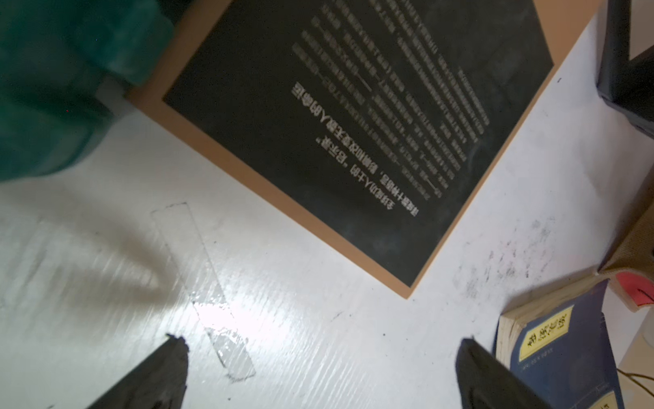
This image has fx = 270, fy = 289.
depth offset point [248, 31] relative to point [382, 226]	-4.4 cm
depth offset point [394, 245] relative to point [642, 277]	-17.8 cm
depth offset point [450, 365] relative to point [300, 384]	7.3 cm
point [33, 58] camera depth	4.0 cm
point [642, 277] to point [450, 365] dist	26.9 cm
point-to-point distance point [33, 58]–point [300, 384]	16.3 cm
